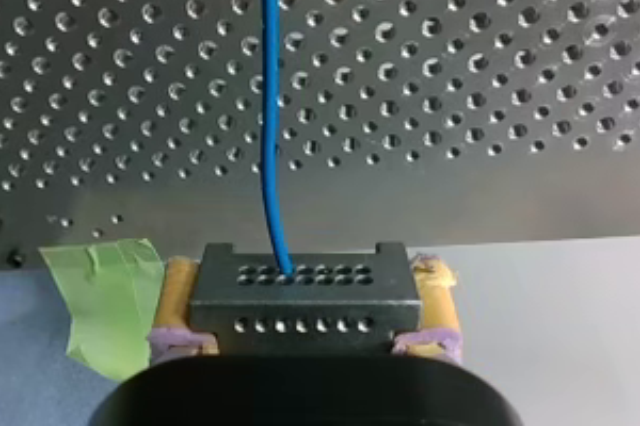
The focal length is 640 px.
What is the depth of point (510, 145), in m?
0.32
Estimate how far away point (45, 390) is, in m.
0.49
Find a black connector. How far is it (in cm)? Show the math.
Location: (297, 309)
Opposite edges: (190, 298), (419, 298)
Size in pixels = 419 − 190 = 229 px
True size ≈ 3.7 cm
Depth = focal length × true size / size in pixels = 640 × 3.7 / 229 = 10.3 cm
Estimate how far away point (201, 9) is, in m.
0.28
